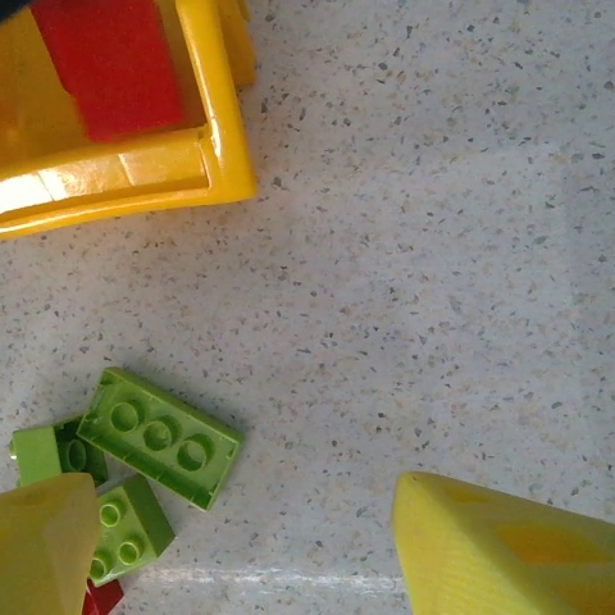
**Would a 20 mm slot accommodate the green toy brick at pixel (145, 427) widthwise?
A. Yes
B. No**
B. No

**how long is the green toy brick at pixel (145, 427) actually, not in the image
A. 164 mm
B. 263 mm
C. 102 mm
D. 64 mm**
D. 64 mm

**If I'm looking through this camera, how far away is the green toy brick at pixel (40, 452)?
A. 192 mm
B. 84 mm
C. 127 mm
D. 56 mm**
A. 192 mm

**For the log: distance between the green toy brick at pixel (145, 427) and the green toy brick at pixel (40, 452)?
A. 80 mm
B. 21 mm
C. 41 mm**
C. 41 mm

